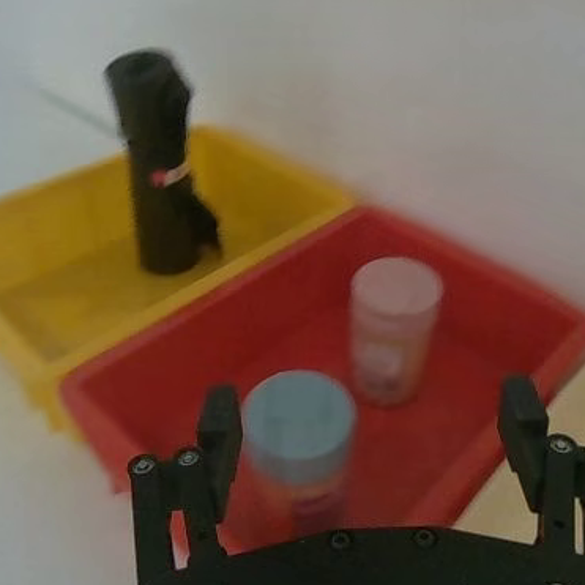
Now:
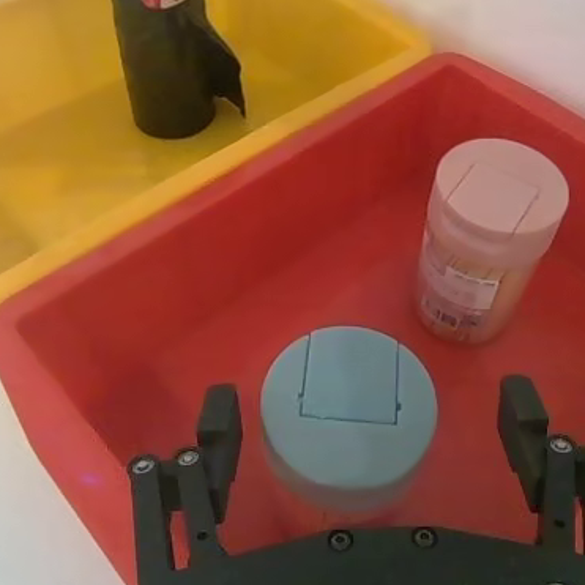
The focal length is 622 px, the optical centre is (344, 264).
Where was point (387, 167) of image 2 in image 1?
[326, 286]
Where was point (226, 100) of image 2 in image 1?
[207, 247]
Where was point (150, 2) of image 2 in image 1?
[158, 180]
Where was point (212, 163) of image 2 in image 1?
[204, 282]
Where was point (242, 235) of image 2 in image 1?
[224, 332]
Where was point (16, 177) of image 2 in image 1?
[51, 306]
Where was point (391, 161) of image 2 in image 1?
[330, 282]
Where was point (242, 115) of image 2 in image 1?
[218, 257]
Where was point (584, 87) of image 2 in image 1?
[458, 224]
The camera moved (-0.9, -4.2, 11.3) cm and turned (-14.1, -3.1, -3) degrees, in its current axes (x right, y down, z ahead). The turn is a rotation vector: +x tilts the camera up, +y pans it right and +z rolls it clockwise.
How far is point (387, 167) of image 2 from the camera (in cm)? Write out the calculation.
Match in image 1: (326, 286)
Lens distortion: small
Corrected for the turn = (326, 286) rotated by (14.1, 3.1, 3) degrees = (363, 131)
Shift in y = 131 - 167 = -36 px
Pixels from centre = 131 - 264 = -133 px
Depth = (focal length * move down - pixels from centre * move ahead) / shift = (622 * (-4.2) - (-133) * 11.3) / (-36) = (-2612.4 - (-1502.9)) / (-36) = -1109.5 / (-36) = 30.8 cm
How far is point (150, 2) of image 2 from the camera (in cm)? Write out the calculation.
Match in image 1: (158, 180)
Lens distortion: small
Corrected for the turn = (158, 180) rotated by (14.1, 3.1, 3) degrees = (192, 8)
Shift in x = 192 - 150 = 42 px
Pixels from centre = 192 - 344 = -152 px
Depth = (focal length * move right - pixels from centre * move ahead) / shift = (622 * (-0.9) - (-152) * 11.3) / 42 = (-559.8 - (-1717.6)) / 42 = 1157.8 / 42 = 27.6 cm
